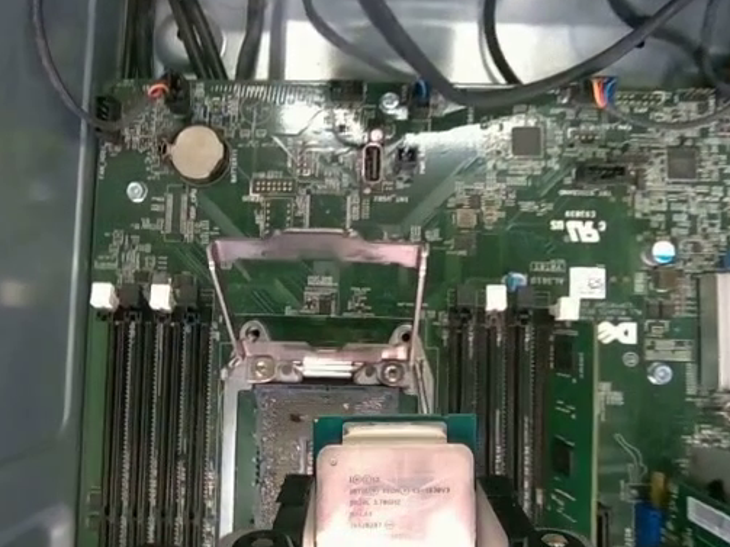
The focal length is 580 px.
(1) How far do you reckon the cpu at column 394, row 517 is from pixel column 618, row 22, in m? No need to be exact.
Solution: Best guess: 0.21 metres.
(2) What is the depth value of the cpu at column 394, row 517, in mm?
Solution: It's roughly 153 millimetres from the lens.
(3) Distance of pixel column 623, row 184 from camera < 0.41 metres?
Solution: Yes
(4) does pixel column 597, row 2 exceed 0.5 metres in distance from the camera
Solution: No
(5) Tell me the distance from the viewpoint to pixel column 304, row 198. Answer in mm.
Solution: 215 millimetres from the camera.
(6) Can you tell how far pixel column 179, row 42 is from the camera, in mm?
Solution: The depth is 235 millimetres.
